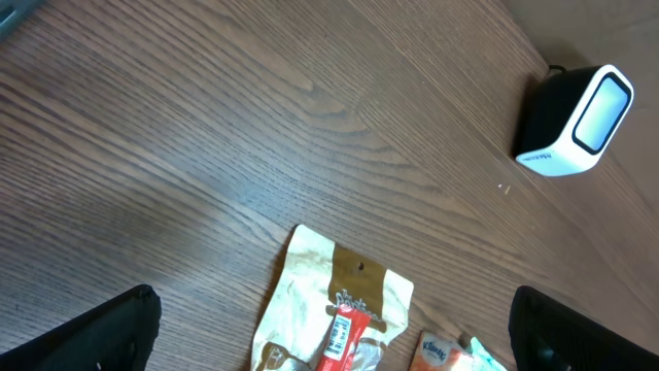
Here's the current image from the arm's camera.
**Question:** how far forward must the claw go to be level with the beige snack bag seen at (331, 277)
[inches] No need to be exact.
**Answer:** 6in

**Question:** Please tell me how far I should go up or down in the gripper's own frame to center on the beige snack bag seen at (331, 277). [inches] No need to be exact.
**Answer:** down 5in

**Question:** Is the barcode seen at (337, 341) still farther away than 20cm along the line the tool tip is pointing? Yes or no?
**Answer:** no

